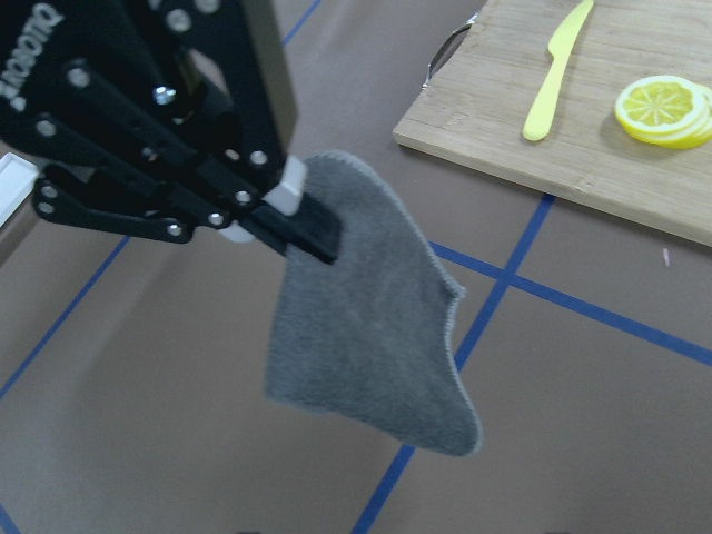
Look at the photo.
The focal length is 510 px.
estimated depth of the surface at (514, 209): 43 cm
estimated depth of the surface at (418, 392): 24 cm
estimated depth of the surface at (453, 392): 26 cm
estimated depth of the surface at (650, 209): 38 cm
estimated depth of the surface at (564, 280): 39 cm
